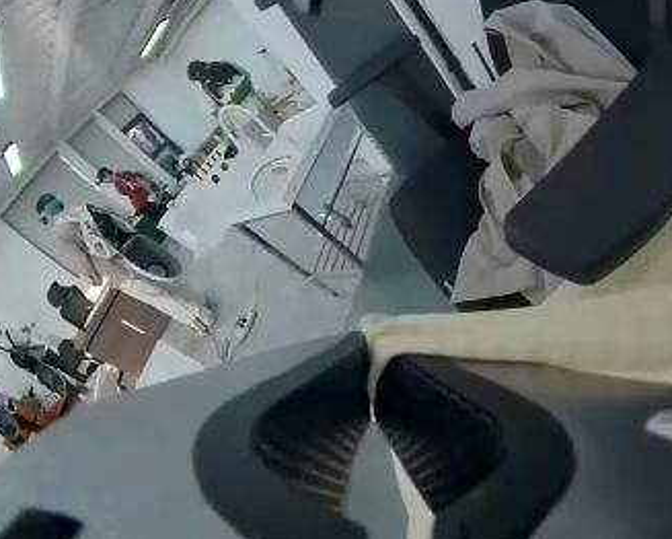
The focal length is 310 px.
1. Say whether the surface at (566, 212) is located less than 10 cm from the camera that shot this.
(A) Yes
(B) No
(B)
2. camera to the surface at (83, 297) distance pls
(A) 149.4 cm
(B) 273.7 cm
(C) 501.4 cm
(B)
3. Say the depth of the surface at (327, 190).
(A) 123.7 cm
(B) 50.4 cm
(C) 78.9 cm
(A)
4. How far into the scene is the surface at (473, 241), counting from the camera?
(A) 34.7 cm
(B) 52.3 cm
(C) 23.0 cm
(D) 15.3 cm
(B)
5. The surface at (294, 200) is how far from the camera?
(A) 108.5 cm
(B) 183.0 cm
(A)
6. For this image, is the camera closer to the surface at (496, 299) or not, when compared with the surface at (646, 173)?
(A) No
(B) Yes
(A)
